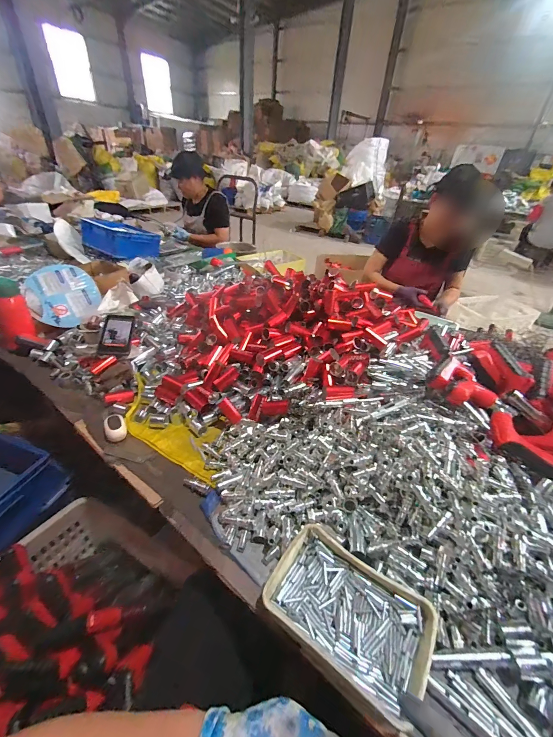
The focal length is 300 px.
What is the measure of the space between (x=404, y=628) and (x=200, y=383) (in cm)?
58.2

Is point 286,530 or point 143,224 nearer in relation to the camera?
point 286,530

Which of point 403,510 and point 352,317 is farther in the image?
point 352,317

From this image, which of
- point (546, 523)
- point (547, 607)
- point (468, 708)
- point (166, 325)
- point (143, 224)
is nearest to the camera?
point (468, 708)

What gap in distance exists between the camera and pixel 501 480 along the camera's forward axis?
0.513 metres

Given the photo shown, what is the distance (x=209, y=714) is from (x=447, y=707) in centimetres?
28.0

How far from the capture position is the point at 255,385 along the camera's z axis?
2.455ft

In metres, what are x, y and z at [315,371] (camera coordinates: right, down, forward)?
(0.088, 0.006, 0.688)

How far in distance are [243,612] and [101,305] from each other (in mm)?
920

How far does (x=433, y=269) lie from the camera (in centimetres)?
148.5

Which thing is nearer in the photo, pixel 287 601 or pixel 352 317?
pixel 287 601

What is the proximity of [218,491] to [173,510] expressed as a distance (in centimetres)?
9.3

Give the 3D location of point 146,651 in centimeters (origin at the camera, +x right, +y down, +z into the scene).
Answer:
(-23.8, 51.6, 55.5)

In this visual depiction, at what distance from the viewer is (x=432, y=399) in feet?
2.042

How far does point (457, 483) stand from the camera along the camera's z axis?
1.623 ft

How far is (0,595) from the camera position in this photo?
66.2 centimetres

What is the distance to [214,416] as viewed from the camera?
0.705 meters

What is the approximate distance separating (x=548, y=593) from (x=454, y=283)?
144.8 centimetres

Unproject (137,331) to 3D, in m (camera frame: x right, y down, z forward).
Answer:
(-0.399, -0.107, 0.872)

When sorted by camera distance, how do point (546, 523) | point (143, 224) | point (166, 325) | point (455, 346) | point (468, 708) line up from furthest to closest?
1. point (143, 224)
2. point (166, 325)
3. point (455, 346)
4. point (546, 523)
5. point (468, 708)

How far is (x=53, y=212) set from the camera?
69.52 inches

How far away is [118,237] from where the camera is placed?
4.833 ft

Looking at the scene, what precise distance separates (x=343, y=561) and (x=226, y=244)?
1654mm
